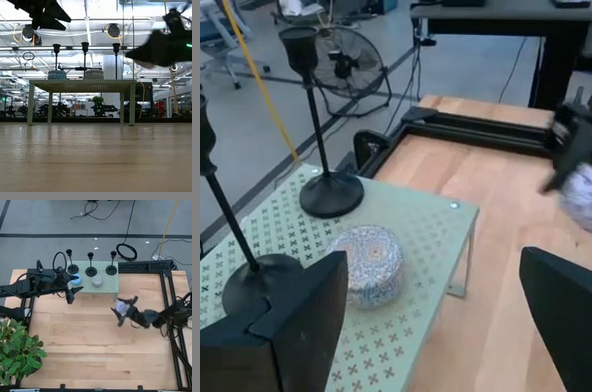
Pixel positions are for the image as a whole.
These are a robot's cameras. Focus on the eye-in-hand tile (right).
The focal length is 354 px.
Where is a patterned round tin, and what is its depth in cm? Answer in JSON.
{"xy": [369, 261], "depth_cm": 26.5}
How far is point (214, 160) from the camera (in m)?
2.244
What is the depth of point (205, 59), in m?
3.549
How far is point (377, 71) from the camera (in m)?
2.436
